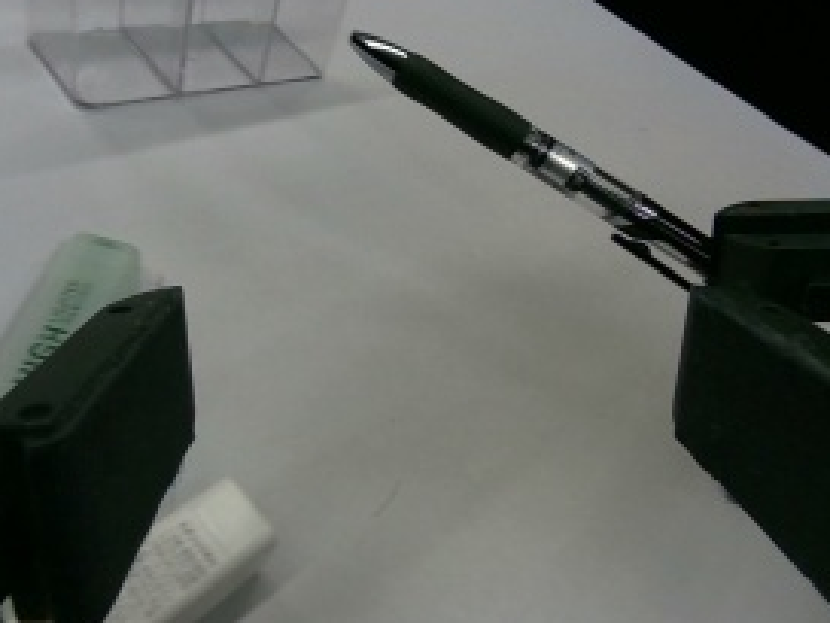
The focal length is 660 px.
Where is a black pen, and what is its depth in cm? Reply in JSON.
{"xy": [649, 226], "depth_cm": 18.3}
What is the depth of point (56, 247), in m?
0.197
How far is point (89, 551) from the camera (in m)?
0.067
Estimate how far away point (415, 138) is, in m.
0.328
